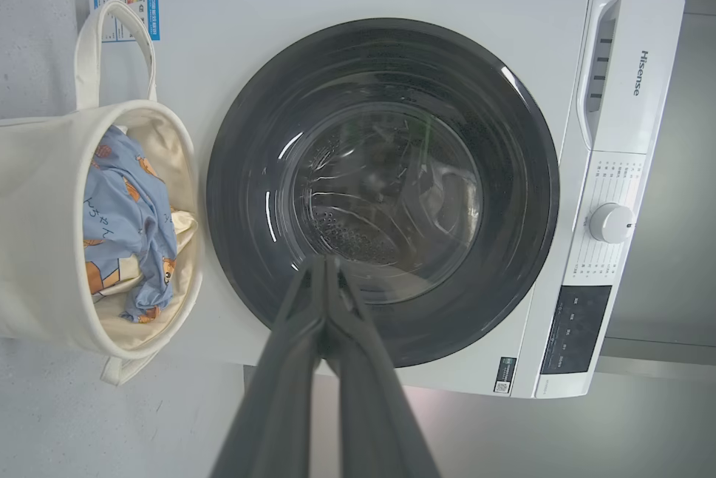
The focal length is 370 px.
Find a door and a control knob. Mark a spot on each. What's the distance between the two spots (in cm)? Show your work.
Door: pixel (381, 189), depth ≈ 56.4 cm
Control knob: pixel (611, 223), depth ≈ 50.6 cm
Gap in the image plane ≈ 32.4 cm
Depth gap = 56.4 - 50.6 = 5.8 cm
Straight-line distance = √(gap in the image plane² + depth gap²) = √(32.4² + 5.8²) = 32.9 cm
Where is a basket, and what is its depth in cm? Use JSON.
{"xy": [3, 220], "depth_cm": 33.0}
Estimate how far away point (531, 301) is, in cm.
55.7
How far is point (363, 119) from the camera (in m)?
0.541
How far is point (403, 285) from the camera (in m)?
0.566
